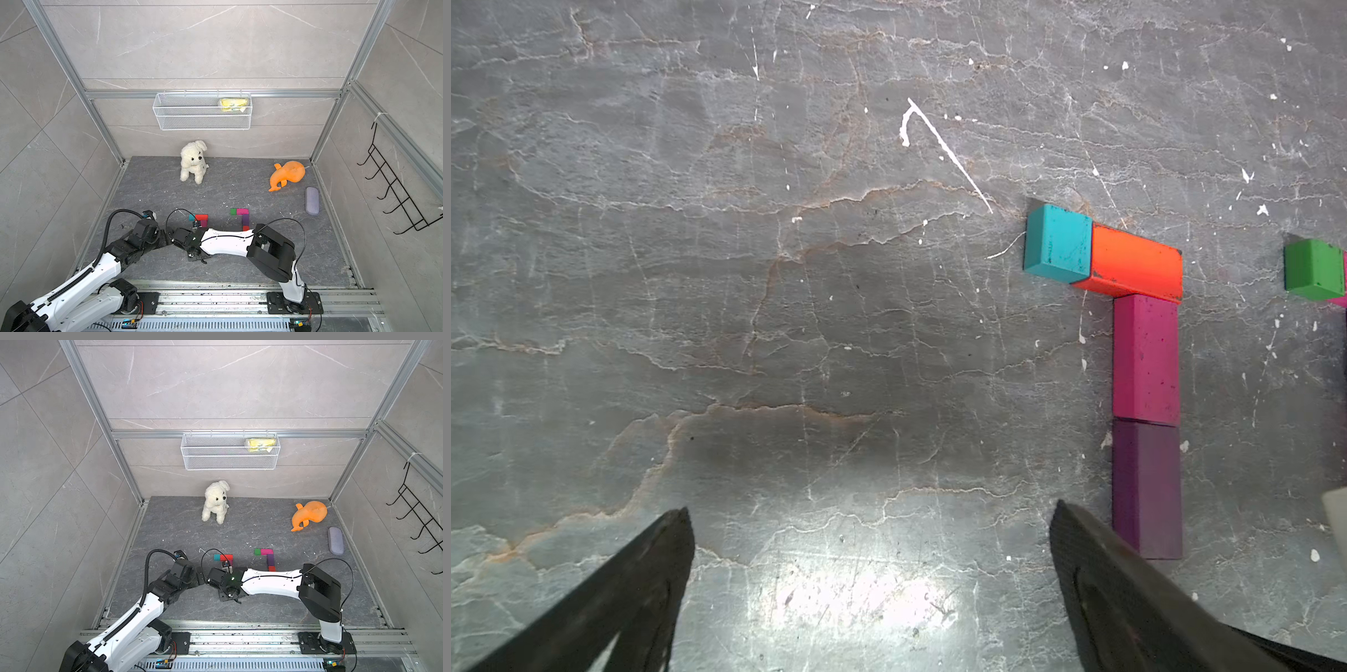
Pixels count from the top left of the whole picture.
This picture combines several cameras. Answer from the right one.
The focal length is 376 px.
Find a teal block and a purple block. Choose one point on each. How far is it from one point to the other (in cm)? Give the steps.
Teal block: pixel (1058, 243), depth: about 18.9 cm
Purple block: pixel (1145, 483), depth: about 18.4 cm
Difference in the image plane: about 11.8 cm
Depth difference = 18.9 - 18.4 = 0.5 cm
Distance = sqrt(difference in the image plane^2 + depth difference^2) = sqrt(11.8^2 + 0.5^2) = 11.8 cm
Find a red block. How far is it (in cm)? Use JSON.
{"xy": [1136, 263], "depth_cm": 19.9}
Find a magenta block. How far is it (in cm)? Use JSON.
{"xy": [1145, 358], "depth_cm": 19.3}
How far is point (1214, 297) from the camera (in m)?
0.23
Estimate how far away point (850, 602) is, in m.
0.16
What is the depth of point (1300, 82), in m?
0.28
